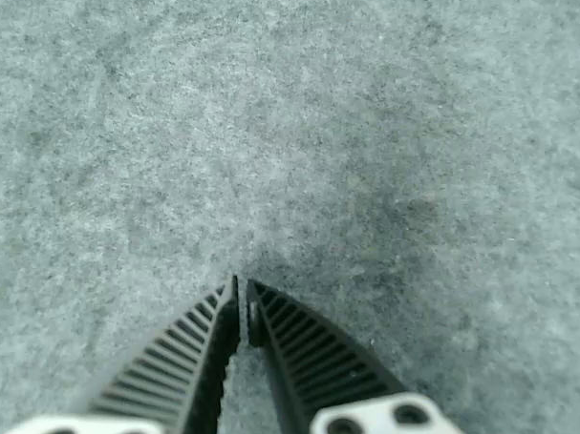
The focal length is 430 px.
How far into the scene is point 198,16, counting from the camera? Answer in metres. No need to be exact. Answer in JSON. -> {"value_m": 0.17}
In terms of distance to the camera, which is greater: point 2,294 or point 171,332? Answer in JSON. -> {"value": "point 2,294"}
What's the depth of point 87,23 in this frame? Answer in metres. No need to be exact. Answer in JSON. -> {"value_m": 0.17}
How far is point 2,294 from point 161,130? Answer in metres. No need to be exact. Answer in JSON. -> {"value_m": 0.08}
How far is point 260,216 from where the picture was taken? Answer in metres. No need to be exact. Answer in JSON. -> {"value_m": 0.15}
